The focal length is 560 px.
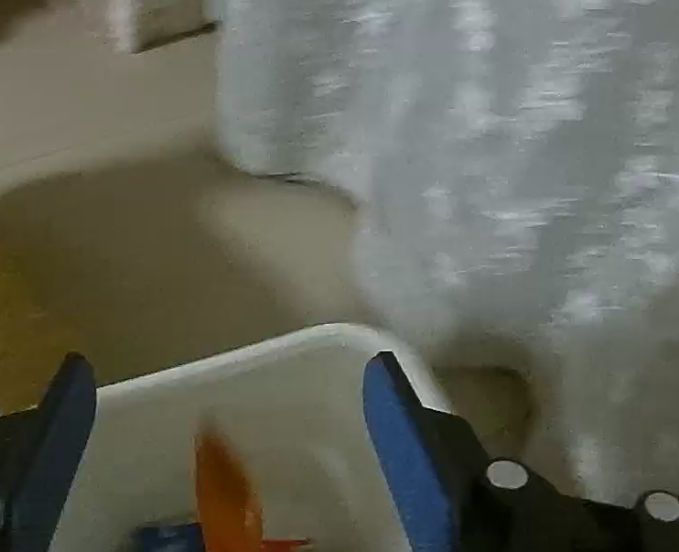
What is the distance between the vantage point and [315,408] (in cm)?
35.5

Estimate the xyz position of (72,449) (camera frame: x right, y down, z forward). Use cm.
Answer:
(-4.9, 3.4, 9.4)

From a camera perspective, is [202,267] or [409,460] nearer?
[409,460]

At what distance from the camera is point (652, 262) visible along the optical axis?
1.270ft

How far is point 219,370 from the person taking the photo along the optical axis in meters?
0.283

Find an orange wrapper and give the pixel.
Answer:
[228, 507]

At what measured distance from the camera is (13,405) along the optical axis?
27.4 centimetres

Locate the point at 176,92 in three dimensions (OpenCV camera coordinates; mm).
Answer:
(-252, -288, 827)

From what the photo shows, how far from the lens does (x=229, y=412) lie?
1.028ft

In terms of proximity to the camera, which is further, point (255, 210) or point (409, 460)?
point (255, 210)

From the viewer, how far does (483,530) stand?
76 mm

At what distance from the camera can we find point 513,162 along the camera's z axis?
36.0cm

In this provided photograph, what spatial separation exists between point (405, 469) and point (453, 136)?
1.101 feet

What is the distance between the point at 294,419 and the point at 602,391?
22.9 centimetres

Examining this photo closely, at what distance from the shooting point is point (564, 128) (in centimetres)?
32.3

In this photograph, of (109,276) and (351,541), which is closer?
(351,541)

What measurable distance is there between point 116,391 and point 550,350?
0.406 m

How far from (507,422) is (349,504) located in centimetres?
22.3
